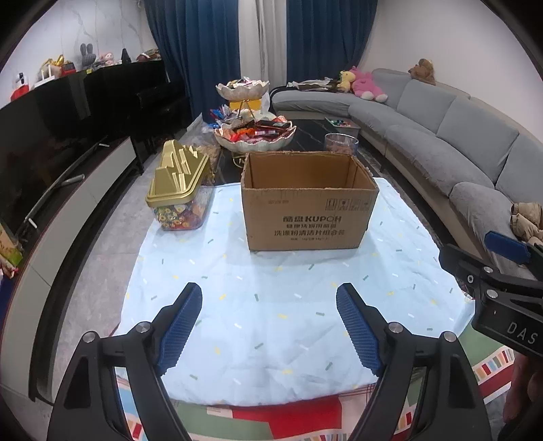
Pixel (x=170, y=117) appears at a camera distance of 1672 millimeters.
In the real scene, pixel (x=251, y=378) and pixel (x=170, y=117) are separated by 2165 millimeters, point to point.
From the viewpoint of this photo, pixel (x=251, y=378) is 249 millimeters away.
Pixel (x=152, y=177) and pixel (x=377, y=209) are 1674 millimeters apart.
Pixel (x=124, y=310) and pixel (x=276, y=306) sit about 301 millimeters from each other.
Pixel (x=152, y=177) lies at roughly 1518 millimeters from the camera.
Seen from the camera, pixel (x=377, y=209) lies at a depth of 502 millimeters.
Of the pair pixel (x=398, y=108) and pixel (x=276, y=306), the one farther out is pixel (x=398, y=108).
